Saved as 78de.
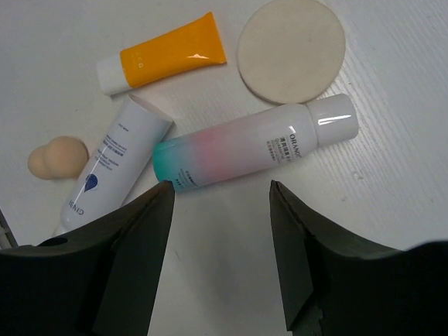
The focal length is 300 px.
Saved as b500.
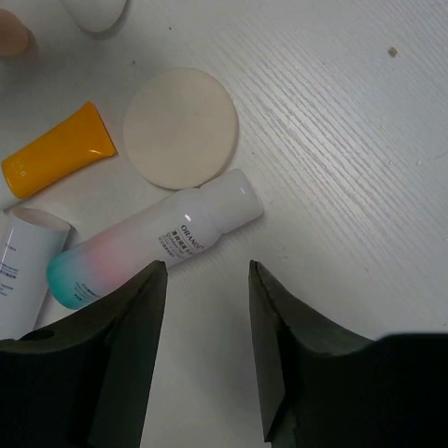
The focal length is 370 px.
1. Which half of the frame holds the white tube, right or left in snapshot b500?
left
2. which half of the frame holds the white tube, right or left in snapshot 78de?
left
